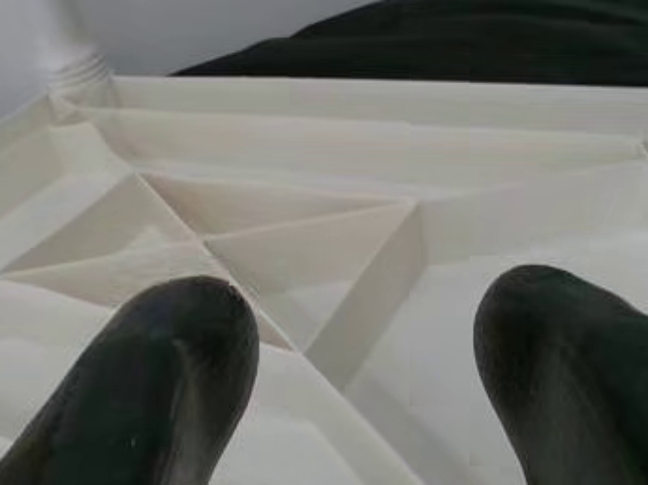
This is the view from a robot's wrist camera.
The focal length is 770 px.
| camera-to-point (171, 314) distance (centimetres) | 8.2 |
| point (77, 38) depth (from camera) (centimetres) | 53.8 |
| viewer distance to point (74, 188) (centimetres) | 43.9 |
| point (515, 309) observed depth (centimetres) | 9.3 |
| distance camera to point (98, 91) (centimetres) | 50.8 |
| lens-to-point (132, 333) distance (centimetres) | 7.7 |
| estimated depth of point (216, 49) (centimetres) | 60.2 |
